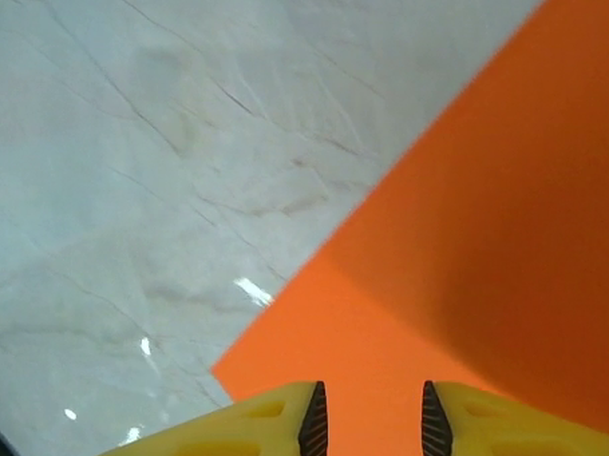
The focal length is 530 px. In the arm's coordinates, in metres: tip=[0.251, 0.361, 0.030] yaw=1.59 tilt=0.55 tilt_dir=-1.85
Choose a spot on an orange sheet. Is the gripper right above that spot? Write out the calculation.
Orange sheet: pixel (581, 245)
Spot straight below the gripper: (420, 355)
Gap right in the picture ≈ 0.029 m
Gap up in the picture ≈ 0.029 m
Picture right, in the arm's axes = (cos(yaw), sin(yaw)) = (cos(1.59), sin(1.59)) = (-0.019, 1.000)
Picture up, in the arm's axes = (-sin(yaw), cos(yaw)) = (-1.000, -0.019)
Move = gap right * picture right + gap up * picture up = 0.029 * (-0.019, 1.000) + 0.029 * (-1.000, -0.019) = (-0.030, 0.028) m
New position = tip + move = (0.251, 0.361) + (-0.030, 0.028) = (0.221, 0.389) m
Distance to move = sqrt((-0.030)^2 + 0.028^2) = 0.041 m
Lined up (within 0.02 m)? 0.041 >= 0.02, so no
